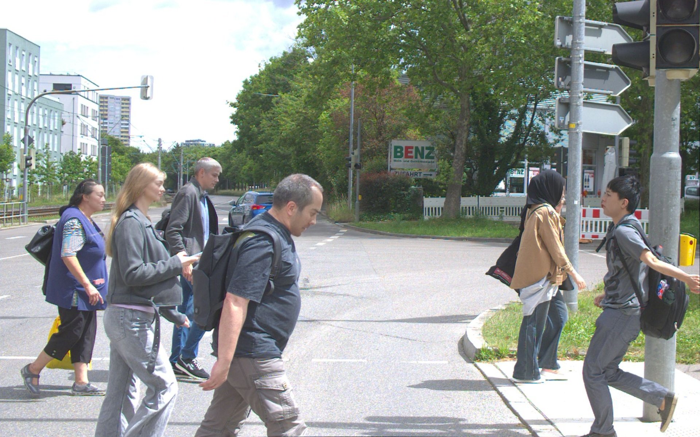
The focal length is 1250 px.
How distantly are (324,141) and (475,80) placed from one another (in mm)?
19112

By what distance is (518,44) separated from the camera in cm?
4801

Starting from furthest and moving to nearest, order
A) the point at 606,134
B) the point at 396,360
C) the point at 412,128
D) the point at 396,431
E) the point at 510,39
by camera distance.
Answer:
the point at 412,128, the point at 510,39, the point at 606,134, the point at 396,360, the point at 396,431

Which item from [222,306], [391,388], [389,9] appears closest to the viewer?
[222,306]

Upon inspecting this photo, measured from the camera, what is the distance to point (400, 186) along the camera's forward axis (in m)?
53.3

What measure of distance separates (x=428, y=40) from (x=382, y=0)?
4.11 metres

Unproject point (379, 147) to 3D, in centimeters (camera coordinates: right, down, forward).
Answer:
(148, -307, 5812)

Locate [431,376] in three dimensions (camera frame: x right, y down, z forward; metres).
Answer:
(0.70, 1.35, 10.47)

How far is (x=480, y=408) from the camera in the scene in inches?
356

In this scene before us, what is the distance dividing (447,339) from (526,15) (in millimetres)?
30451

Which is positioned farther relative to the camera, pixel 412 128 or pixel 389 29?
pixel 412 128

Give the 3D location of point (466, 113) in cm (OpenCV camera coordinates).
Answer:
(500, -422, 5243)

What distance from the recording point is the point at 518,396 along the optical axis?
9.37m

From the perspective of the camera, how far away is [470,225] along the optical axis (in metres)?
44.5

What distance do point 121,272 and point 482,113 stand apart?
47.5 metres

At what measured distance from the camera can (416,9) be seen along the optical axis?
44545 mm

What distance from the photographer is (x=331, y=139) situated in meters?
60.6

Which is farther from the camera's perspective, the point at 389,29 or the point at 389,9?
the point at 389,29

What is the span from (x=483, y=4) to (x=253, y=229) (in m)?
39.8

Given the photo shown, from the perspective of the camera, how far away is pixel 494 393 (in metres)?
9.54

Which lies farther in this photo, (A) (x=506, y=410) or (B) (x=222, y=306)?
(A) (x=506, y=410)

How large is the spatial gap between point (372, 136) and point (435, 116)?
10.2ft

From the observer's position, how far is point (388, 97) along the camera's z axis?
167 ft
